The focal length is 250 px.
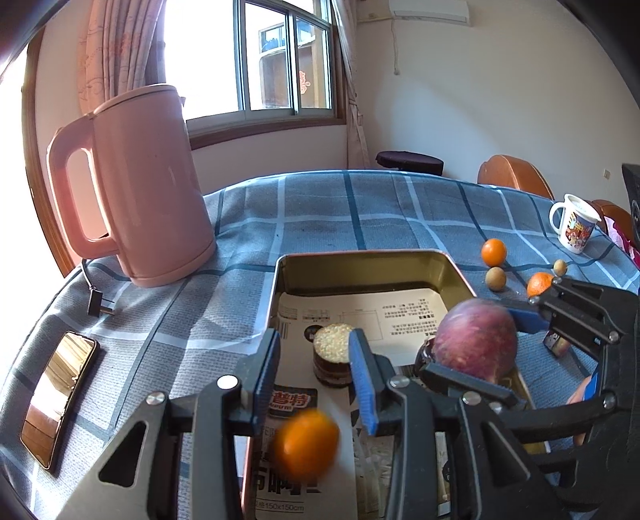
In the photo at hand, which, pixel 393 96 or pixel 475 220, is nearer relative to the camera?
pixel 475 220

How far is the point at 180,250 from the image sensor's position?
255 millimetres

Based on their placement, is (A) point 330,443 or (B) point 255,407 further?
(A) point 330,443

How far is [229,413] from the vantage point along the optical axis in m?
0.07

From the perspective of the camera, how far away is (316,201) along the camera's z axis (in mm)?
344

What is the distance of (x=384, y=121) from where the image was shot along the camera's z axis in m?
2.05

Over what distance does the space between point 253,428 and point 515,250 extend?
0.40 meters

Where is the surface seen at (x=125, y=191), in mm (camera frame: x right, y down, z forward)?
(-199, -87, 192)

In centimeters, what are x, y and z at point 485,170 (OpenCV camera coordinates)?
(135.1, -81.0, 143.7)

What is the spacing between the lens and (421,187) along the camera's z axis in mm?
354

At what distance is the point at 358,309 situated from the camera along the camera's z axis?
0.21 m

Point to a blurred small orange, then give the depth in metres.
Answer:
(305,444), 0.090 metres

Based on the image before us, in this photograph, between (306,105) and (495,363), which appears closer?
(495,363)

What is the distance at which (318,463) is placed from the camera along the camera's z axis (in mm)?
87

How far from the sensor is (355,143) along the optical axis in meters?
2.08

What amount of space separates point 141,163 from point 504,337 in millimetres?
324

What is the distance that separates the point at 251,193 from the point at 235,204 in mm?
30

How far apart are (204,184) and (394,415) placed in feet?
3.93
